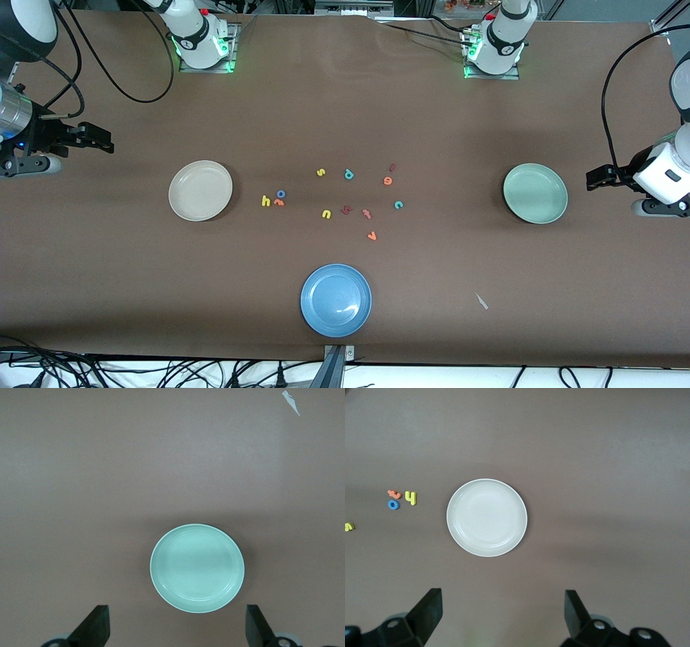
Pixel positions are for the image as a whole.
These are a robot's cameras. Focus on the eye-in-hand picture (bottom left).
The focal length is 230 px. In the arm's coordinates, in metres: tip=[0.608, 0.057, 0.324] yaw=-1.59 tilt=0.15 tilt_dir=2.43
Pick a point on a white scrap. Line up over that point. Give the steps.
White scrap: at (290, 401)
Where the gripper would land: (203, 519)
Gap right in the image ≈ 0.168 m
Gap up in the image ≈ 0.224 m
Image right, in the arm's axes = (cos(yaw), sin(yaw)) = (cos(-1.59), sin(-1.59)) = (-0.019, -1.000)
Image up, in the arm's axes = (-sin(yaw), cos(yaw)) = (1.000, -0.019)
Move = gap right * image right + gap up * image up = 0.168 * (-0.019, -1.000) + 0.224 * (1.000, -0.019) = (0.221, -0.172) m
Target = tip + move = (0.608, 0.057) + (0.221, -0.172) = (0.829, -0.115) m
Length of the move = sqrt(0.221^2 + (-0.172)^2) = 0.280 m
Lined up before moving (within 0.02 m)? 0.280 >= 0.02, so no
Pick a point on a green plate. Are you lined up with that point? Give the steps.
Green plate: at (197, 568)
Where the gripper would land: (203, 519)
Gap right in the image ≈ -0.015 m
Gap up in the image ≈ -0.107 m
Image right, in the arm's axes = (cos(yaw), sin(yaw)) = (cos(-1.59), sin(-1.59)) = (-0.019, -1.000)
Image up, in the arm's axes = (-sin(yaw), cos(yaw)) = (1.000, -0.019)
Move = gap right * image right + gap up * image up = -0.015 * (-0.019, -1.000) + (-0.107) * (1.000, -0.019) = (-0.107, 0.017) m
Target = tip + move = (0.608, 0.057) + (-0.107, 0.017) = (0.501, 0.074) m
Length of the move = sqrt((-0.107)^2 + 0.017^2) = 0.108 m
Lined up (within 0.02 m)? 0.108 >= 0.02, so no
